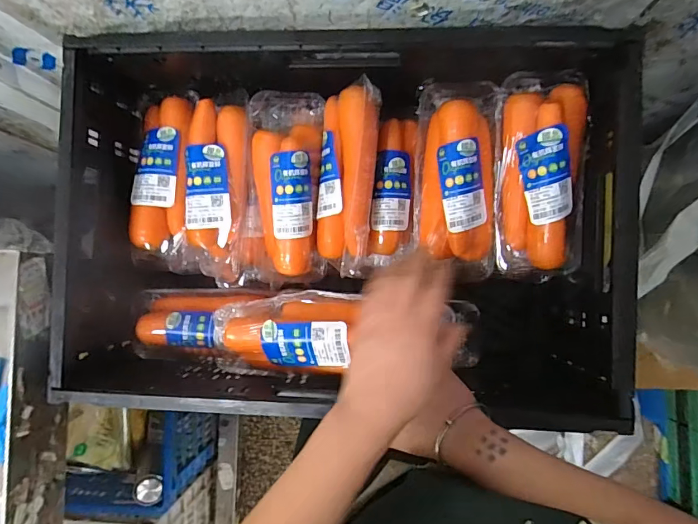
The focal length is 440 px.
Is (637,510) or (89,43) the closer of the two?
(637,510)

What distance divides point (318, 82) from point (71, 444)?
101.9cm

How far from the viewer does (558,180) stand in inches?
18.71

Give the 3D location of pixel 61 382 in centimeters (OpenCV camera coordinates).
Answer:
(-30.5, 12.7, 47.0)

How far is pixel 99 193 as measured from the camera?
0.526 m

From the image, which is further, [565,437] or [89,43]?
[565,437]

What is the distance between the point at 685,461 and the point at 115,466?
4.282 ft

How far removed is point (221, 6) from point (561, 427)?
22.56 inches

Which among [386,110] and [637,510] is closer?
[637,510]

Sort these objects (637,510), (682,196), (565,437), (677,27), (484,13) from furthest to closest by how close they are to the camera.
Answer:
(565,437)
(682,196)
(677,27)
(484,13)
(637,510)

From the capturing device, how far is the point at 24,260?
0.460m

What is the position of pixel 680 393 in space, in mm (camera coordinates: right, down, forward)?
(749, 296, 1003)

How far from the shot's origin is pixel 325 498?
0.312 metres

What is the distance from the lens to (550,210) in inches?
18.99

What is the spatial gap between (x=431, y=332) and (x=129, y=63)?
1.632 feet

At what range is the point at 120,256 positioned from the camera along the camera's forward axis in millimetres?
572

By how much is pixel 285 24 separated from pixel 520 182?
31.2cm

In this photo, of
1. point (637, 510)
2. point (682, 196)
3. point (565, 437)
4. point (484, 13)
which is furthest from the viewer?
point (565, 437)

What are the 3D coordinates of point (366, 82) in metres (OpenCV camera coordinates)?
(0.019, -0.199, 0.494)

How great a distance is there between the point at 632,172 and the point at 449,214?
0.594 ft

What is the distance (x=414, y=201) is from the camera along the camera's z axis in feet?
1.823

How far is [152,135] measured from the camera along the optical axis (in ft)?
1.856

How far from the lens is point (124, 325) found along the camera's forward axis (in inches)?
22.79
